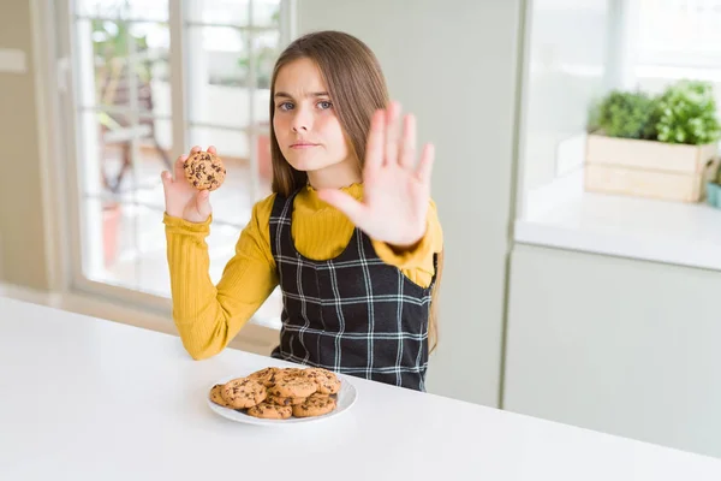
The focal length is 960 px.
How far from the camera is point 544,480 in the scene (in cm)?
116

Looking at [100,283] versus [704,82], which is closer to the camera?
[704,82]

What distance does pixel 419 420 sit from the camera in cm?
132

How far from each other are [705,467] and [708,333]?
3.85 ft

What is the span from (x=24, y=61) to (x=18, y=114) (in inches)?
8.3

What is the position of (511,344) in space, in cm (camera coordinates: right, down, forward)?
(40, 28, 257)

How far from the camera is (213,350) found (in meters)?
1.57

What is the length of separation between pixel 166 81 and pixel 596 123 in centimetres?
481

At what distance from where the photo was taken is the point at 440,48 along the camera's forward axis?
2543 mm

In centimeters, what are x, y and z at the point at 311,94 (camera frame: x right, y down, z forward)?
(-8, -25, 162)

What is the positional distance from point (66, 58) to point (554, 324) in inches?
83.6

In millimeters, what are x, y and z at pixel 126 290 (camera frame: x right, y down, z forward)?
(-891, 190, 3652)

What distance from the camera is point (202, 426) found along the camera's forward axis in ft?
4.26

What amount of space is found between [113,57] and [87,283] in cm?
270

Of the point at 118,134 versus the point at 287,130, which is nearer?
the point at 287,130

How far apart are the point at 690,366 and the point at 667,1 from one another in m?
1.15

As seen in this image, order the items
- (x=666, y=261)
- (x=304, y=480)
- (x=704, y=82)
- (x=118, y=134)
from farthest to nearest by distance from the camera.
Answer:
1. (x=118, y=134)
2. (x=704, y=82)
3. (x=666, y=261)
4. (x=304, y=480)

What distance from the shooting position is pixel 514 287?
253cm

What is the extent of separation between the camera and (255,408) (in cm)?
129

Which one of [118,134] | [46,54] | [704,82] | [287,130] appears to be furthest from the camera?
[118,134]

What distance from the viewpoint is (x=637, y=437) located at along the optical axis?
8.12 ft

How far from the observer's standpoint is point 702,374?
91.7 inches

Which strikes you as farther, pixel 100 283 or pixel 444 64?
pixel 100 283
